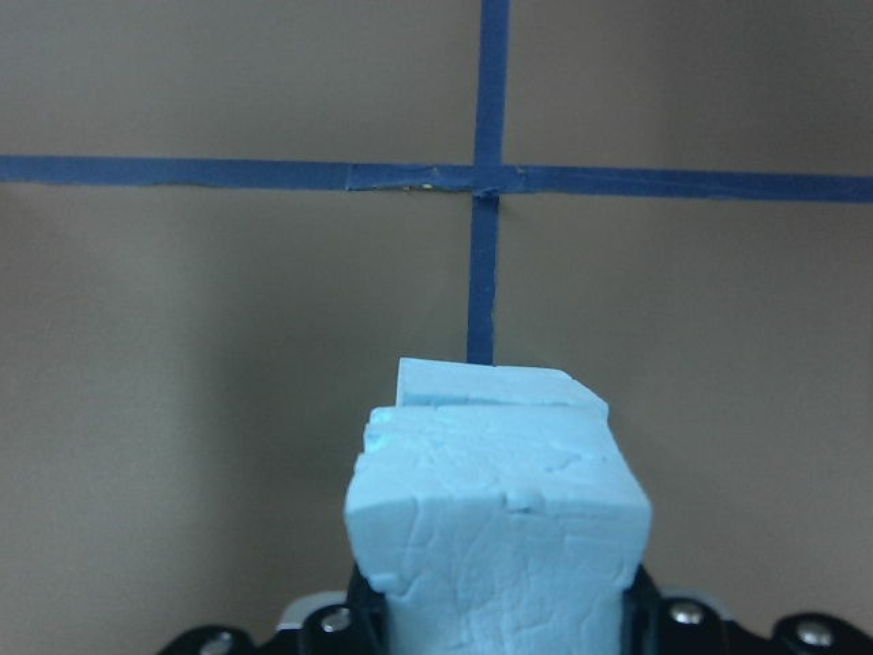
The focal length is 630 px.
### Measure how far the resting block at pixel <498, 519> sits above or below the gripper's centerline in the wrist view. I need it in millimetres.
Up by 22 millimeters.

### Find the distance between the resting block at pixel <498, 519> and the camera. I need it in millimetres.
About 130 millimeters.

